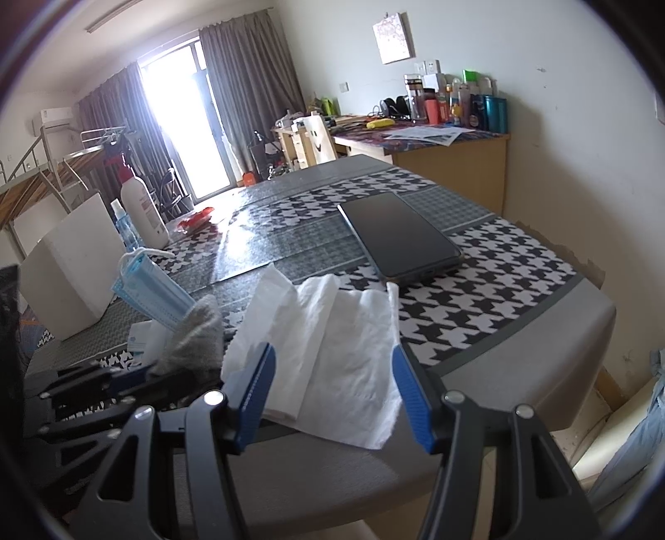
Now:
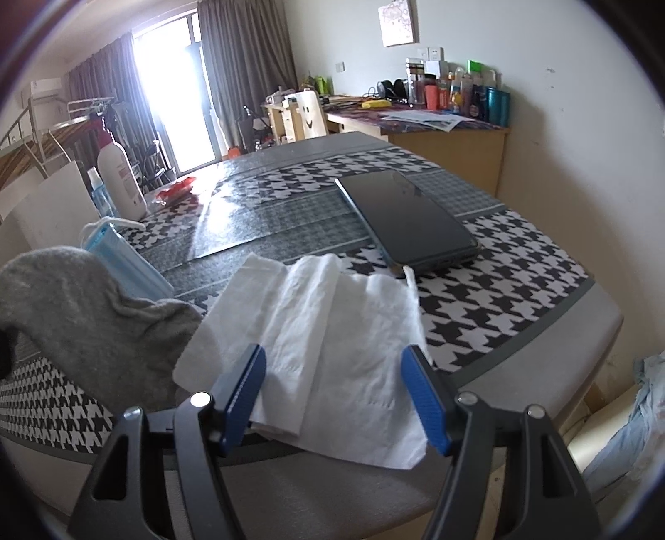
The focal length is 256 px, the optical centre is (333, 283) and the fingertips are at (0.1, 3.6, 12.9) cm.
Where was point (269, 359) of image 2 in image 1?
[277, 359]
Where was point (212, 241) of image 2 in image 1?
[232, 266]
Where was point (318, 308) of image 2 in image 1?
[317, 319]
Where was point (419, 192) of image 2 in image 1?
[411, 211]
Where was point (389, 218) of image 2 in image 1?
[382, 238]
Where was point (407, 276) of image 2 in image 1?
[389, 291]
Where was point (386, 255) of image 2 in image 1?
[378, 271]
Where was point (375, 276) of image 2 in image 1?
[367, 291]
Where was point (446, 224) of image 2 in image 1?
[433, 238]
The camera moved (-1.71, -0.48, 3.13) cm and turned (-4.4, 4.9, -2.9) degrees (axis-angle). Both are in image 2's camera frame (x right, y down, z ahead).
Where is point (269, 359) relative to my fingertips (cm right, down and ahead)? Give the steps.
Same point in image 1: (277, 359)
Lens distortion: small
With the camera's turn undone = (277, 359) rotated by (4.4, -4.9, 2.9) degrees = (252, 336)
Parallax in y = 336 - 359 = -23 px
Pixels from centre = 336 - 283 = 53 px
Depth = (focal length · move down - pixels from centre · move ahead) / parallax = (256 · (-0.48) - 53 · 3.13) / (-23) = (-122.88 - 165.89) / (-23) = -288.77 / (-23) = 12.6 cm
Right of the camera ≈ -3.3 cm
Down from the camera ≈ 4.0 cm
From the fingertips = (right, down, depth) - fingertips = (-3.3, 4.0, 12.6) - (0.1, 3.6, 12.9) = (-3.4, 0.4, -0.3) cm
If I closed now, would that point be between the fingertips? maybe
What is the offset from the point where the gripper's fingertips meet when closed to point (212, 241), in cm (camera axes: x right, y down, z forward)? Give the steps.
Same point in image 1: (232, 266)
Lens distortion: small
With the camera's turn undone = (232, 266) rotated by (4.4, -4.9, 2.9) degrees = (206, 239)
Parallax in x = 206 - 212 = -6 px, too small to triangulate
Estimated depth ≈ 23.1 cm
Right of the camera ≈ -12.0 cm
Down from the camera ≈ -4.1 cm
From the fingertips = (right, down, depth) - fingertips = (-12.0, -4.1, 23.1) - (0.1, 3.6, 12.9) = (-12.1, -7.7, 10.2) cm
If I closed now, would that point be between the fingertips? no
